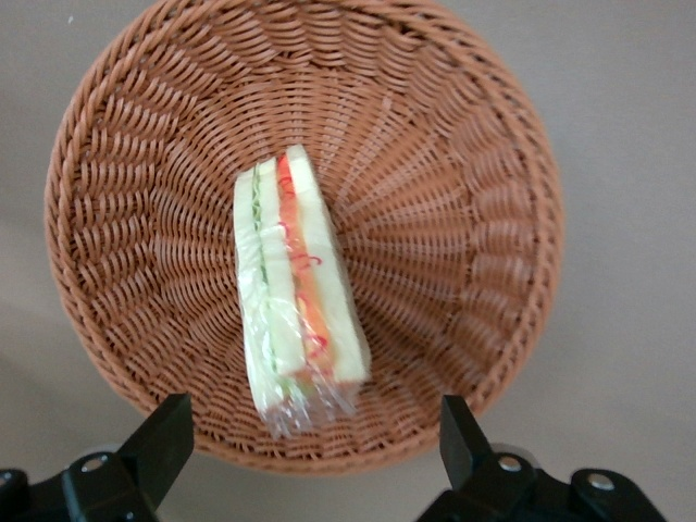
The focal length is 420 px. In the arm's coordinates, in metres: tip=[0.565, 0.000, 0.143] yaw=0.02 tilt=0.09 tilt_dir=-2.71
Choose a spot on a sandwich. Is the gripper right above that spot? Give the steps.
Sandwich: pixel (296, 294)
Where the gripper would land: (328, 372)
Error right in the picture ≈ -0.016 m
Error up in the picture ≈ 0.030 m
Picture right, in the arm's axes = (cos(yaw), sin(yaw)) = (cos(0.02), sin(0.02)) = (1.000, 0.020)
Picture up, in the arm's axes = (-sin(yaw), cos(yaw)) = (-0.020, 1.000)
Move = error right × picture right + error up × picture up = -0.016 × (1.000, 0.020) + 0.030 × (-0.020, 1.000) = (-0.017, 0.030) m
Goal = tip + move = (0.565, 0.000) + (-0.017, 0.030) = (0.548, 0.030) m
Length of the move = √((-0.017)² + 0.030²) = 0.034 m
Lined up (within 0.02 m)? 0.034 ≥ 0.02, so no
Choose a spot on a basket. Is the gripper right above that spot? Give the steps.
Basket: pixel (457, 219)
Where the gripper would land: (328, 372)
Error right in the picture ≈ 0.072 m
Error up in the picture ≈ 0.058 m
Picture right, in the arm's axes = (cos(yaw), sin(yaw)) = (cos(0.02), sin(0.02)) = (1.000, 0.020)
Picture up, in the arm's axes = (-sin(yaw), cos(yaw)) = (-0.020, 1.000)
Move = error right × picture right + error up × picture up = 0.072 × (1.000, 0.020) + 0.058 × (-0.020, 1.000) = (0.071, 0.059) m
Goal = tip + move = (0.565, 0.000) + (0.071, 0.059) = (0.636, 0.059) m
Length of the move = √(0.071² + 0.059²) = 0.092 m
Lined up (within 0.02 m)? 0.092 ≥ 0.02, so no
